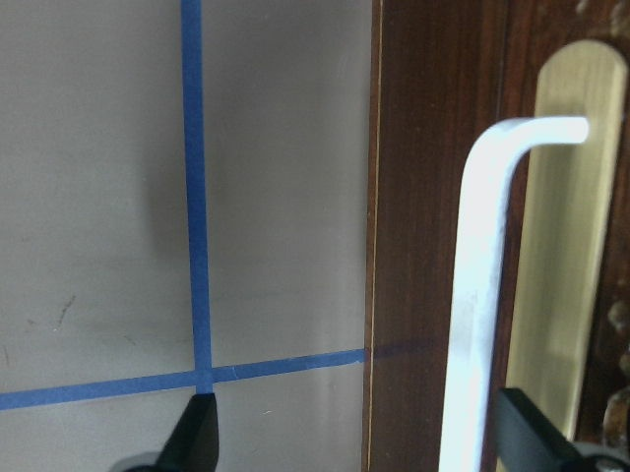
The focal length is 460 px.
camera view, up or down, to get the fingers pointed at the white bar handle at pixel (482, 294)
up
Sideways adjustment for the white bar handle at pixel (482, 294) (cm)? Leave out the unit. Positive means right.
+3.6
